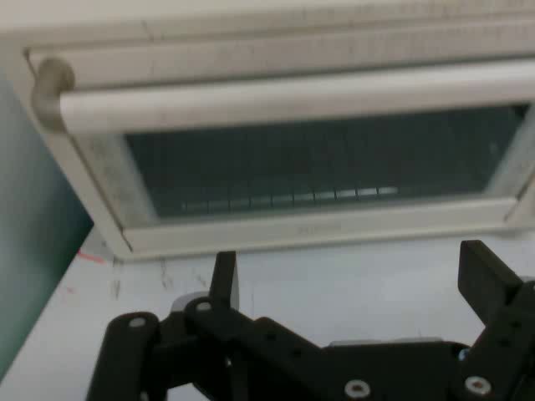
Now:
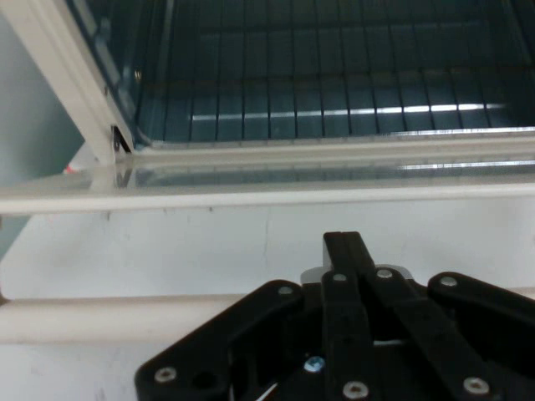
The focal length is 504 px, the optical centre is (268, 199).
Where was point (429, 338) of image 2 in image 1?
on the gripper
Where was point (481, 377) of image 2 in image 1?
on the gripper
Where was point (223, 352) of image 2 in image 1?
on the gripper
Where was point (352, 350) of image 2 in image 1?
on the gripper
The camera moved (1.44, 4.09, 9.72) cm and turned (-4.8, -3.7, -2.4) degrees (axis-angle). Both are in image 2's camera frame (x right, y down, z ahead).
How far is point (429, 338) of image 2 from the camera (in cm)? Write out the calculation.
Same point in image 1: it moves with the camera, so can't triangulate
Depth ≈ 10.8 cm
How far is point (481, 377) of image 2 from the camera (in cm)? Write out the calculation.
Same point in image 1: it moves with the camera, so can't triangulate
Depth ≈ 9.5 cm
